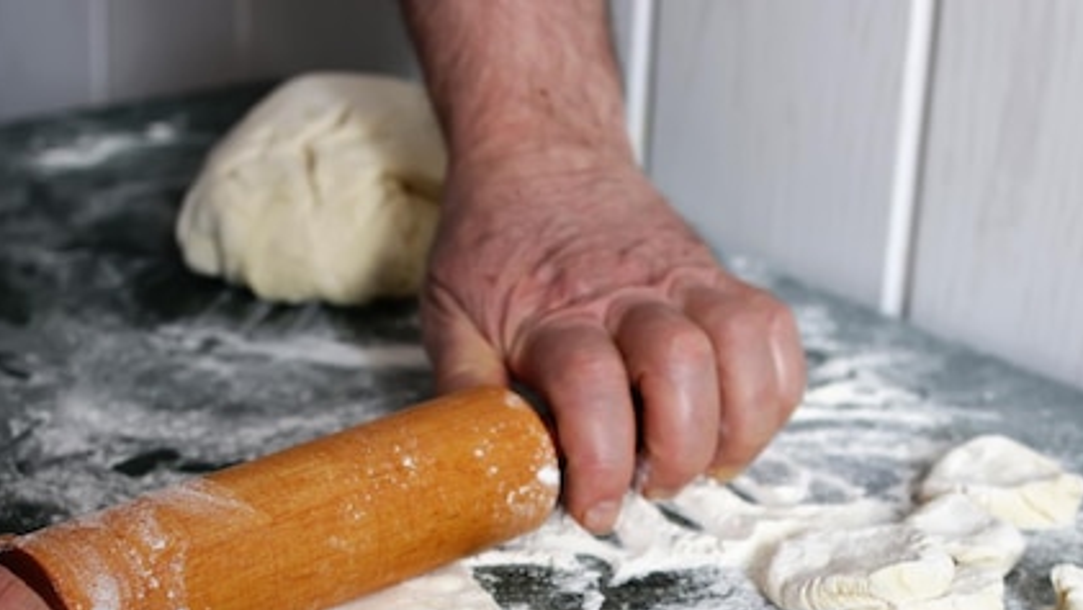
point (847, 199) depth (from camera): 1.31 metres
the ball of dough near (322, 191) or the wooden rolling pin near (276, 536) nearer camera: the wooden rolling pin
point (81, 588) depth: 0.91 metres
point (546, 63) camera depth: 1.22 metres
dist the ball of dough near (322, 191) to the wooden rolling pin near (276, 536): 0.37 metres
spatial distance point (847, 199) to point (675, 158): 0.13 metres
